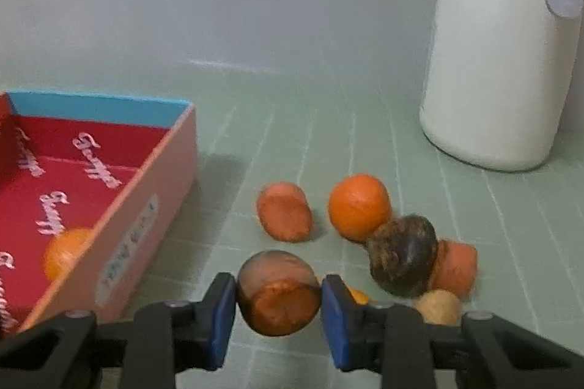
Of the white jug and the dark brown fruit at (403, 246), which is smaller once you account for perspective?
the dark brown fruit

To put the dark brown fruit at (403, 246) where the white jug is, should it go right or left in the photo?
right

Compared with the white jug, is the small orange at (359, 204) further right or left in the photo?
left

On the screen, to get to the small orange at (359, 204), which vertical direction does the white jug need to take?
down

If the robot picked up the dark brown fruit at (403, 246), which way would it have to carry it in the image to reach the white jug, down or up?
up

